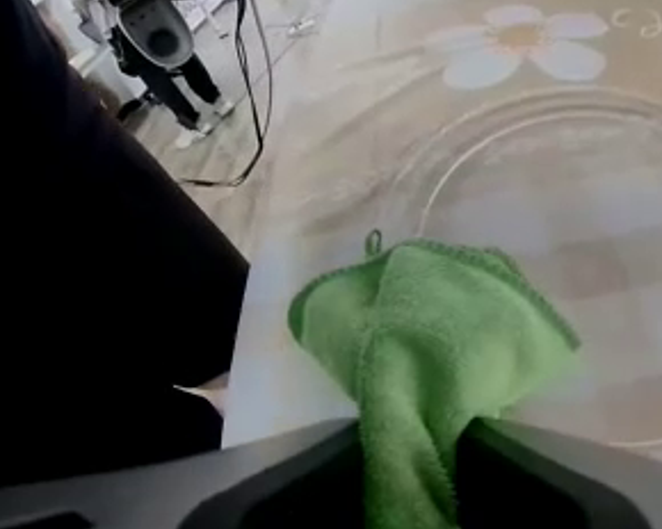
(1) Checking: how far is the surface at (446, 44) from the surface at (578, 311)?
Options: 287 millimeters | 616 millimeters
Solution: 287 millimeters
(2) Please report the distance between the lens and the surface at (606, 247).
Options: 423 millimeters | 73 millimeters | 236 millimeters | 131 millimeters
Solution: 131 millimeters
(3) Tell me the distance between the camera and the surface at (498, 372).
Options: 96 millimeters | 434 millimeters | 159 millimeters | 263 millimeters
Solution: 96 millimeters
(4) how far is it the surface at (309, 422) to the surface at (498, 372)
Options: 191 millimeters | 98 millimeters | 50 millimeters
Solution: 98 millimeters
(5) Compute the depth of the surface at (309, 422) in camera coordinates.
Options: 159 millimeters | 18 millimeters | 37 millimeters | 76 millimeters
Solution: 159 millimeters
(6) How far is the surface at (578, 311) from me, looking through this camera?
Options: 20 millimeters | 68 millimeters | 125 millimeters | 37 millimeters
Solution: 125 millimeters
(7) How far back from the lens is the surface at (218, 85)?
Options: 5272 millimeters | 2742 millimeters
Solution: 2742 millimeters
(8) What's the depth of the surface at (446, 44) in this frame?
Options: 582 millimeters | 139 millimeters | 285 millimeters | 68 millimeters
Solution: 285 millimeters
